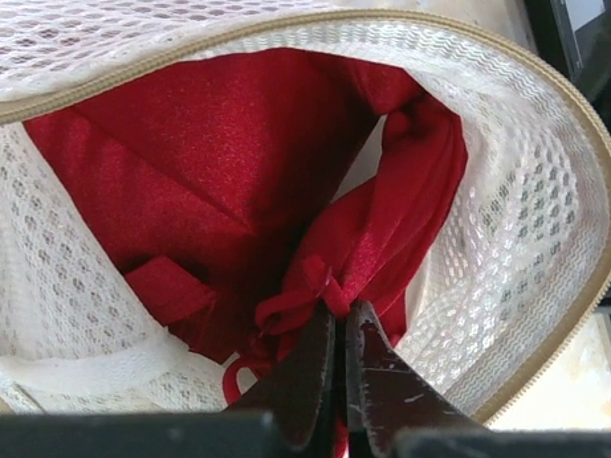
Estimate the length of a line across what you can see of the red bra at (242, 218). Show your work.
Actual span: about 10.8 cm
Opposite edges: (116, 265), (463, 138)
Span in the image = sqrt((463 - 116)^2 + (265 - 138)^2) = 370 px
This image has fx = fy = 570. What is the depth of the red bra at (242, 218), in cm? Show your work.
Distance = focal length * actual span / span in the image = 570 * 10.8 / 370 = 16.6 cm
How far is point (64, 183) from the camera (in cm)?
16.4
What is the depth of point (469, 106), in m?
0.143
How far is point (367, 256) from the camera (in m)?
0.142
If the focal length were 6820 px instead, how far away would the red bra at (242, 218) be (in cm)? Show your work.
Distance = focal length * actual span / span in the image = 6820 * 10.8 / 370 = 199.1 cm
